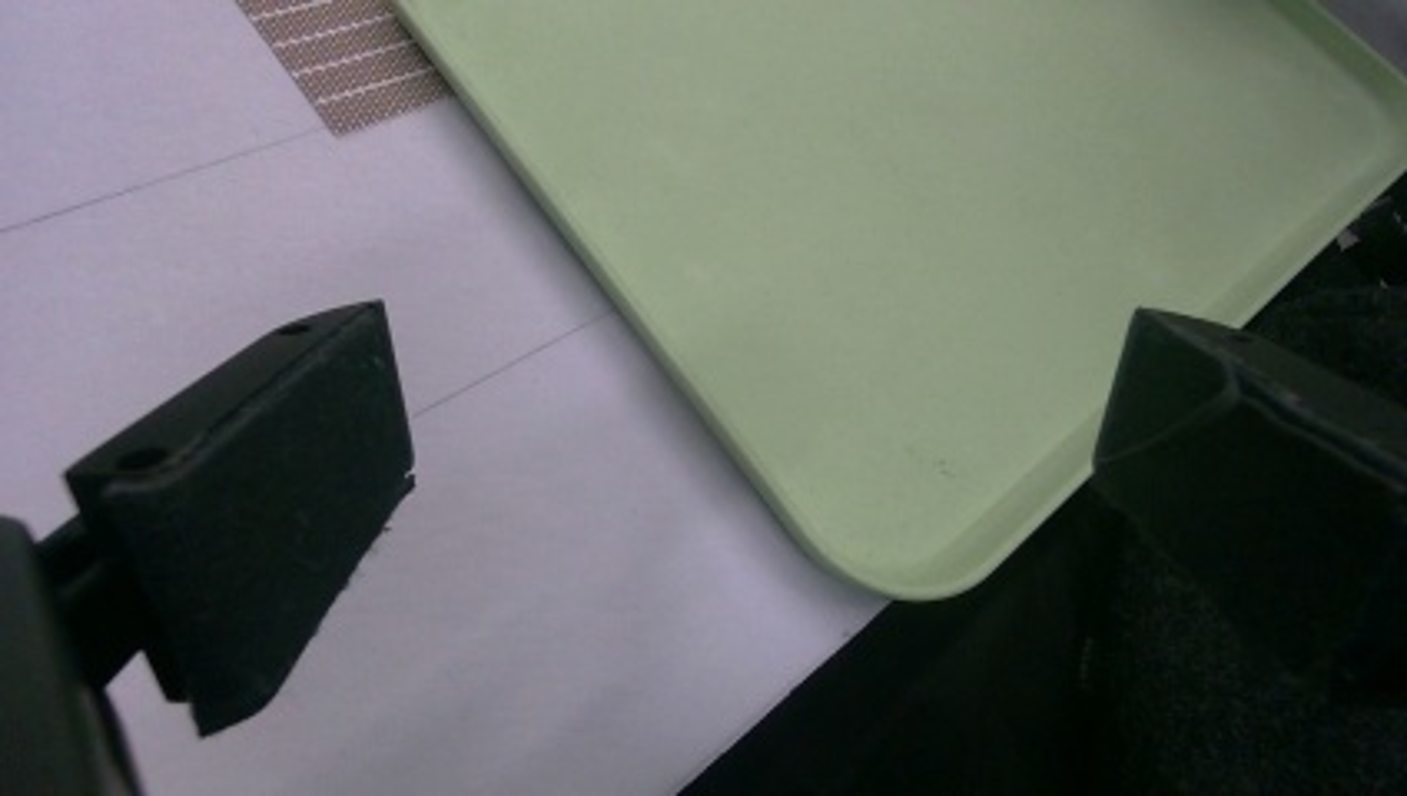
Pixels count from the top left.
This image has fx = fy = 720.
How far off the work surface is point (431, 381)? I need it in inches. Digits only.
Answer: 0.0
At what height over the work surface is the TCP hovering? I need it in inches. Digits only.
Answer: 3.2
